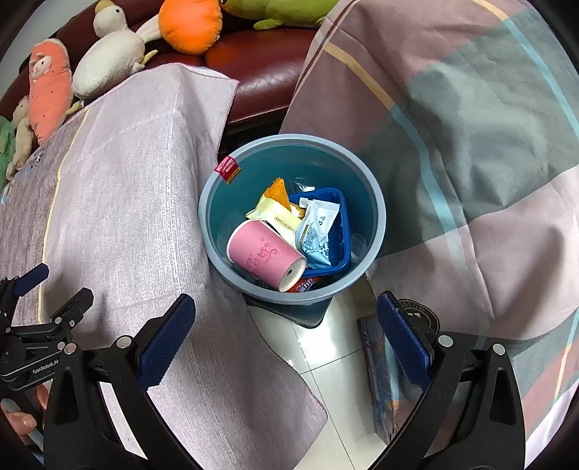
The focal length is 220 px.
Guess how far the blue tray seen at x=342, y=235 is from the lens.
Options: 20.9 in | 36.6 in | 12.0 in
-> 12.0 in
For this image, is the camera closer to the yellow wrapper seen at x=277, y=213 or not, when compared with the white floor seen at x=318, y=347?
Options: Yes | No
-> Yes
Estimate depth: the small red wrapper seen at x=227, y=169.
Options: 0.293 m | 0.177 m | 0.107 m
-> 0.293 m
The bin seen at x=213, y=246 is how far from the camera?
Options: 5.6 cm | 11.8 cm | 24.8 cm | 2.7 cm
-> 24.8 cm
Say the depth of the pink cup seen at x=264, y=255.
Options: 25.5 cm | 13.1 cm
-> 25.5 cm
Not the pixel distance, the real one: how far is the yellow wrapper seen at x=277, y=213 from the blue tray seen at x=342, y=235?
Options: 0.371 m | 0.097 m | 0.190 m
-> 0.097 m
